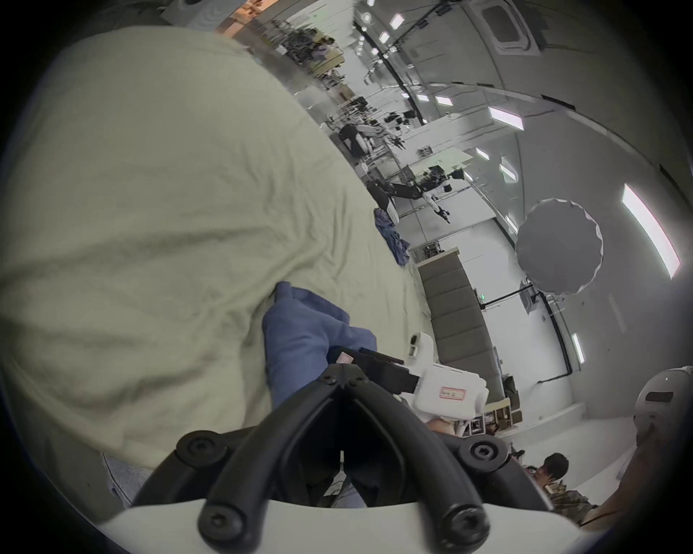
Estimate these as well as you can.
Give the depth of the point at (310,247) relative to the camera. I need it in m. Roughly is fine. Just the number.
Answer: 0.36
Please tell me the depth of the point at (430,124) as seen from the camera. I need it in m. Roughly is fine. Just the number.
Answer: 4.62
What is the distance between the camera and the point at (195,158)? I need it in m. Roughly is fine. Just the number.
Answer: 0.19
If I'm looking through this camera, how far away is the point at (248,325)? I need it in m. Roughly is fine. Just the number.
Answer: 0.20
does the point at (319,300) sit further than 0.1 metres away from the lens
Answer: Yes
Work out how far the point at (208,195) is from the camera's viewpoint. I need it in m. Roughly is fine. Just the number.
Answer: 0.20
